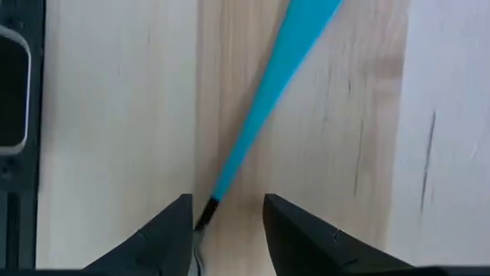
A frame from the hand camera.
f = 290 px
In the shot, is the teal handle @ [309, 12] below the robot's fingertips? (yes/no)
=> No.
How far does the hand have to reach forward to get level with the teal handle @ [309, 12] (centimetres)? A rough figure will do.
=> 2
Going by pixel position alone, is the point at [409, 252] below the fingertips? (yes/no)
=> Yes.
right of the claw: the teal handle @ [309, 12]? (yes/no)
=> Yes.
